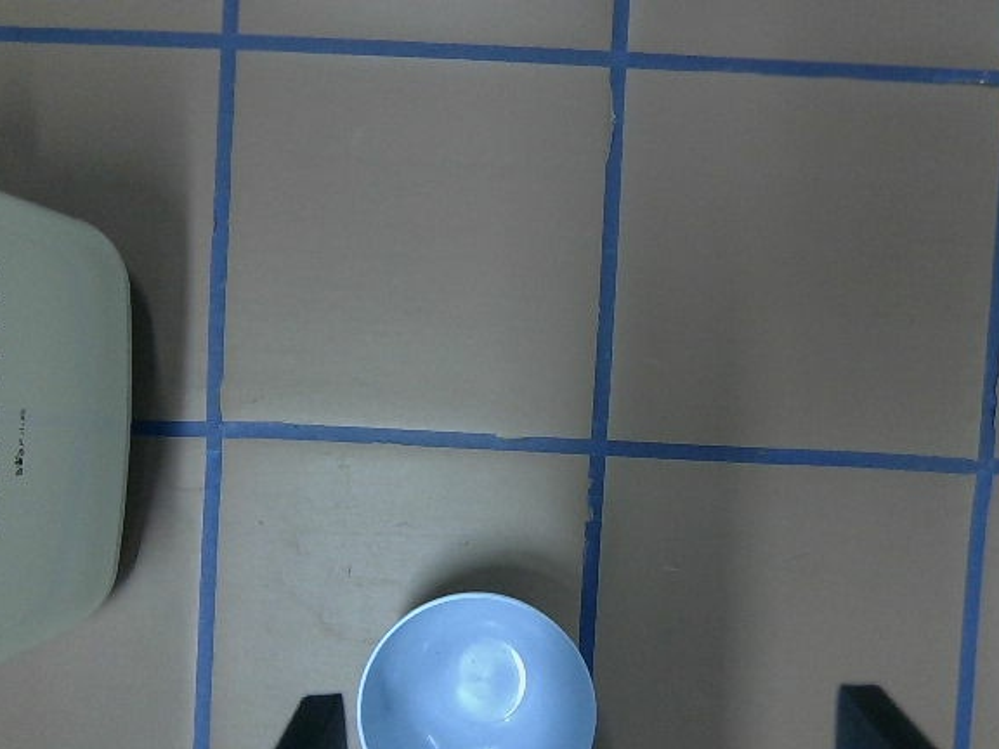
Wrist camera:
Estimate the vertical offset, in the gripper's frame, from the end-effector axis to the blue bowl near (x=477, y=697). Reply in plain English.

The up/down move of the end effector in its own frame that lines it up with the blue bowl near (x=477, y=697) is 15.7 cm down.

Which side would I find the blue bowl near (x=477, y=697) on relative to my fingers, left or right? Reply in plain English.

Relative to the end effector, the blue bowl near (x=477, y=697) falls on the left.

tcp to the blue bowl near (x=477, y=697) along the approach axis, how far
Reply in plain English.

Counting only the direction the gripper points, the blue bowl near (x=477, y=697) is ahead of the jaw tips by 33.2 cm.

